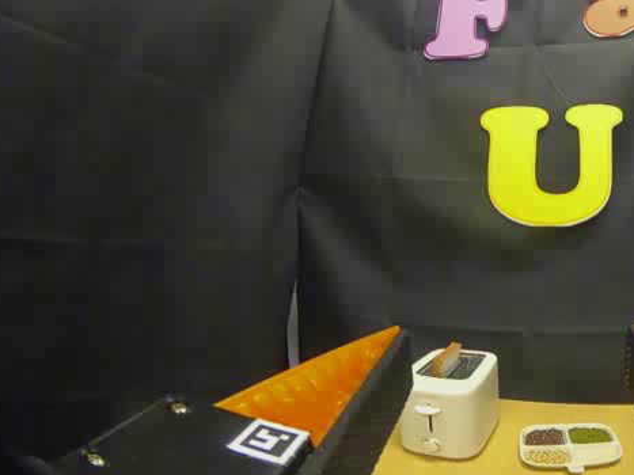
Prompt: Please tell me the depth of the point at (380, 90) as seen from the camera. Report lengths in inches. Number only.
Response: 41.7

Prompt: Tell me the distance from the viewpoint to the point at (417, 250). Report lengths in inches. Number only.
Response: 38.7

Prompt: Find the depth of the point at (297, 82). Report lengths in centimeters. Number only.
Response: 111.6

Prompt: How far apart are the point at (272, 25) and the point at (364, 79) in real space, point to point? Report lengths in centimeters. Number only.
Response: 30.0

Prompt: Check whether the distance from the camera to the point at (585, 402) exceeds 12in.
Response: Yes

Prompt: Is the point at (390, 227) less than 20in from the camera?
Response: No

